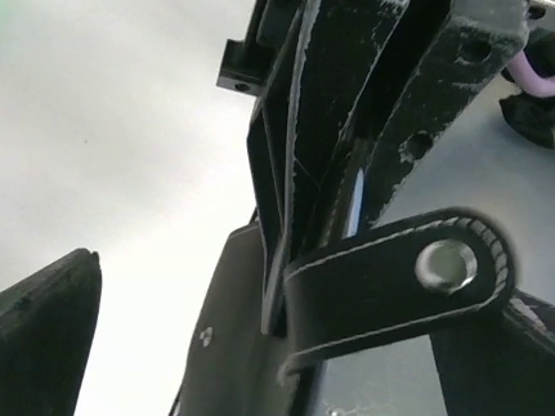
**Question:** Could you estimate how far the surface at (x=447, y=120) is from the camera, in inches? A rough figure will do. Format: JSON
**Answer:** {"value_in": 6}

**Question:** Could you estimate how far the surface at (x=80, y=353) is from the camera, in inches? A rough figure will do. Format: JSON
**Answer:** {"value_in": 5}

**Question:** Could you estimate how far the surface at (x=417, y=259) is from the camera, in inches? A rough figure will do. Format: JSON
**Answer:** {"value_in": 4}

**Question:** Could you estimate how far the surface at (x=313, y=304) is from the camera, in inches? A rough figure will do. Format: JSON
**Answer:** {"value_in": 5}

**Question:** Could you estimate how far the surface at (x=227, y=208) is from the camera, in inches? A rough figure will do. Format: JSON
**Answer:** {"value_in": 21}

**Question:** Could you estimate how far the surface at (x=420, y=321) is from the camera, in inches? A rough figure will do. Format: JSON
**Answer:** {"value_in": 4}

